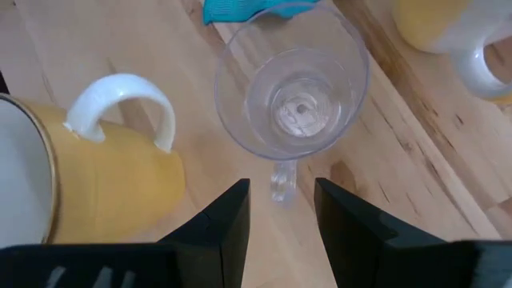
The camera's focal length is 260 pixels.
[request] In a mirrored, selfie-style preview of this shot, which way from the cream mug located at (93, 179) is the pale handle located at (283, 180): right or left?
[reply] Left
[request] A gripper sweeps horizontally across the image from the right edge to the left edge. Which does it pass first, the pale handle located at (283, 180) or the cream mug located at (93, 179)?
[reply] The pale handle
